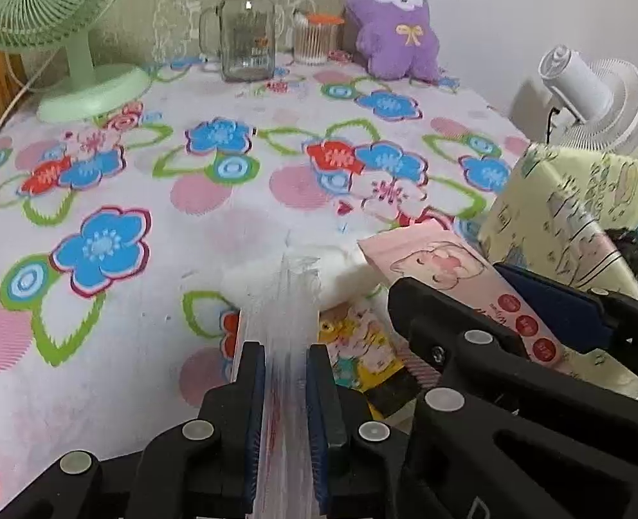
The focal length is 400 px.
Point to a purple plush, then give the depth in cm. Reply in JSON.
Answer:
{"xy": [395, 20], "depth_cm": 49.7}

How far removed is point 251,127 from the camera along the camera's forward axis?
1.317 feet

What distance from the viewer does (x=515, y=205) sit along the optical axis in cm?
23.7

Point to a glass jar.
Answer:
[246,34]

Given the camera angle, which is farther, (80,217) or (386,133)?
(386,133)

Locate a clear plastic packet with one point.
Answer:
(285, 304)

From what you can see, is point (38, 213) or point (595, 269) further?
point (38, 213)

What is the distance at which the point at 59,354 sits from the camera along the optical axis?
0.667 feet

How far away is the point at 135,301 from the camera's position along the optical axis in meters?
0.238

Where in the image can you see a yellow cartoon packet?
[359, 355]

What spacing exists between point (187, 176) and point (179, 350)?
0.177 metres

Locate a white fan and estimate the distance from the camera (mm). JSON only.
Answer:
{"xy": [598, 111], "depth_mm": 622}

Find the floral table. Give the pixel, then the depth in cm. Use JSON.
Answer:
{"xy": [121, 330], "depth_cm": 22.3}

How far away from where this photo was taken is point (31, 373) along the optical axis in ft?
0.626

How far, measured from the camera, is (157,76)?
515 mm

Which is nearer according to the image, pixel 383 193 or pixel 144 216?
pixel 144 216

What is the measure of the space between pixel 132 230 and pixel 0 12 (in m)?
0.302

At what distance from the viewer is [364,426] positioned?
3.10 inches

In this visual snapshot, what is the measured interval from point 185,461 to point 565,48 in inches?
33.85

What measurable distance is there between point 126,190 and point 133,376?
0.604ft

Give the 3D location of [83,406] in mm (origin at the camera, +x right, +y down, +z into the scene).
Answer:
(-131, 85, 184)

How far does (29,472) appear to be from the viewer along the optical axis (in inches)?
5.88

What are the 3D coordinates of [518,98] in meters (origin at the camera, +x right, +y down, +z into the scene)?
(0.482, -0.374, 0.799)
